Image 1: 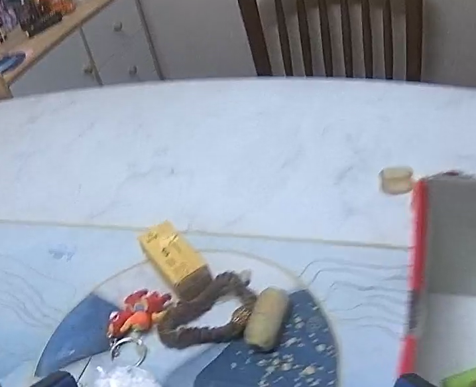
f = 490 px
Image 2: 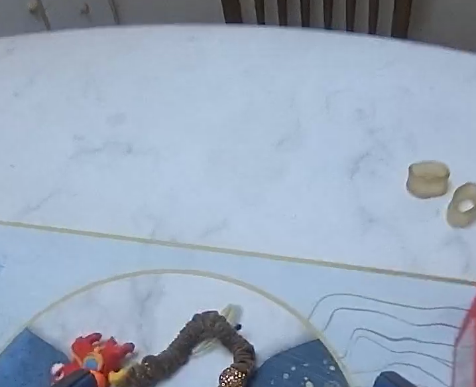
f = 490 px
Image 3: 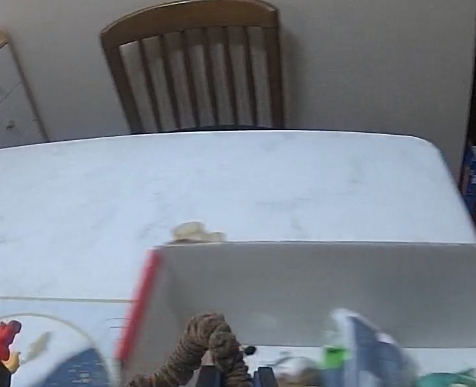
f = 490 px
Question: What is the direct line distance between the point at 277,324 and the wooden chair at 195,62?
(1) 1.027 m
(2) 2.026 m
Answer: 1

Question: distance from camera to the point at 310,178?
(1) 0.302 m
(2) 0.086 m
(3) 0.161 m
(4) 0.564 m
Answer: 4

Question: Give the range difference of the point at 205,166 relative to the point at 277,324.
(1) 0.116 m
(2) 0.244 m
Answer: 2

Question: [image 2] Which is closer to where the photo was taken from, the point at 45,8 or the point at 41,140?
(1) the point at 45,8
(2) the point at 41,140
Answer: 2

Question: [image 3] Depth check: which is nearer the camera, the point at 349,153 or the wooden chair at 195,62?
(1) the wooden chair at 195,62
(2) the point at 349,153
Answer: 2

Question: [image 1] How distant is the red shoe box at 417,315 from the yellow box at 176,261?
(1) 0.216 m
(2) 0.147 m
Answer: 1

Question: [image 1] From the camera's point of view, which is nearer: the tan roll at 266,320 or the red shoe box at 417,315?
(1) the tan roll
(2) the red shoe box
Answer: 2

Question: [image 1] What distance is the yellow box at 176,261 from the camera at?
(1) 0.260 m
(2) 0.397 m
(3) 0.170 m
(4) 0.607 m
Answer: 2

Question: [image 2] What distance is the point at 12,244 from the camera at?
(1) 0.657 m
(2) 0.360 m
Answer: 2

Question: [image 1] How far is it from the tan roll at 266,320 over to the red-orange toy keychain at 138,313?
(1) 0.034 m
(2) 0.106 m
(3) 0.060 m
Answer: 2

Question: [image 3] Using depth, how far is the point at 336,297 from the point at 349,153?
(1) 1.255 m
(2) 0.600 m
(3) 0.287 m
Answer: 3

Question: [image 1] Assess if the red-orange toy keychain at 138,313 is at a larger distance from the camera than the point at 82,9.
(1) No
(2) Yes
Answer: 1

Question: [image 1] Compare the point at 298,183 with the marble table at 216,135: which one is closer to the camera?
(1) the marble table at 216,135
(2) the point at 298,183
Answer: 2

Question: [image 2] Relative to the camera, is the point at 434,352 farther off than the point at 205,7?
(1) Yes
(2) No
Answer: 2

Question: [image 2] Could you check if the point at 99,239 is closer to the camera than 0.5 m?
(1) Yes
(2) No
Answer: 1

